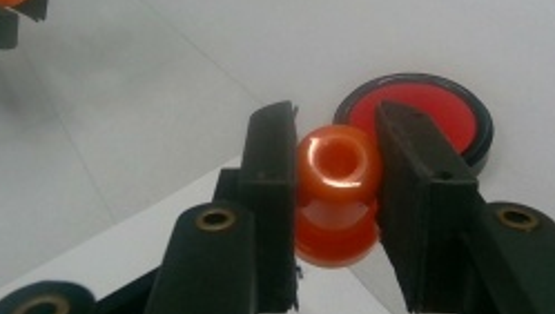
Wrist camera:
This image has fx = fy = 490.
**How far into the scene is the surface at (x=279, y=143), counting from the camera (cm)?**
8.8 cm

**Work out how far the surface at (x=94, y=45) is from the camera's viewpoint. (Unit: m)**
0.327 m

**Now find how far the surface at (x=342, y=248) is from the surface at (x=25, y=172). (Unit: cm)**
20.4 cm

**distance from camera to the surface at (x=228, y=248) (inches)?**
2.6 in

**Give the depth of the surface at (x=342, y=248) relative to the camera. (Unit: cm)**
9.9 cm

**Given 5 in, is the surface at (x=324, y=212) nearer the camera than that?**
yes

